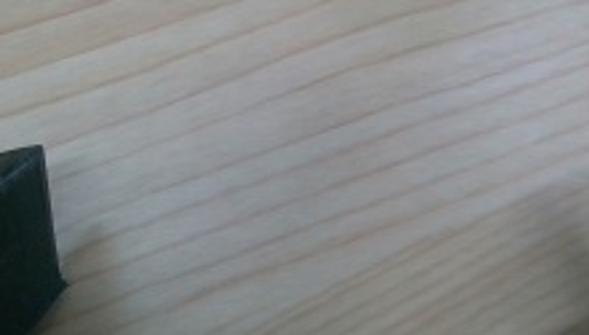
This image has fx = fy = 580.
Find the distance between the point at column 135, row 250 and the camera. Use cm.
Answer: Roughly 10 centimeters from the viewpoint.
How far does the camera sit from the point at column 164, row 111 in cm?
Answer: 11 centimeters or so.
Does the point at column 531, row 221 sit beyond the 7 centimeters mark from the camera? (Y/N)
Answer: Y
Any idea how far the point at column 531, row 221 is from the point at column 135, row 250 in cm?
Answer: The distance is about 7 centimeters.
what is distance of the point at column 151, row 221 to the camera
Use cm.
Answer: 10 centimeters.
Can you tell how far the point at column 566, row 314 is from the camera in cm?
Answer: I'd say 10 centimeters.
